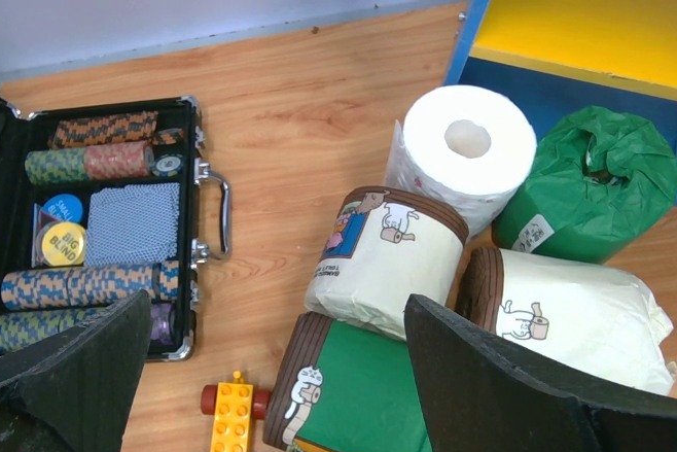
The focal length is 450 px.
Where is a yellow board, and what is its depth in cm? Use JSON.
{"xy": [229, 442], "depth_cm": 38.1}
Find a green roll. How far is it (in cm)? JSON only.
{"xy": [596, 195], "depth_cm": 33.7}
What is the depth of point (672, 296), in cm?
42.3
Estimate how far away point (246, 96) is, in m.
0.555
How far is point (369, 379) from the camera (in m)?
0.323
